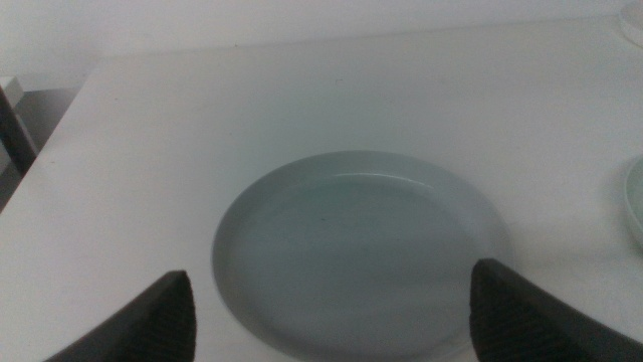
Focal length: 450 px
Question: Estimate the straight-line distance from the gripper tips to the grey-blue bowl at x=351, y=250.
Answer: 18.8 centimeters.

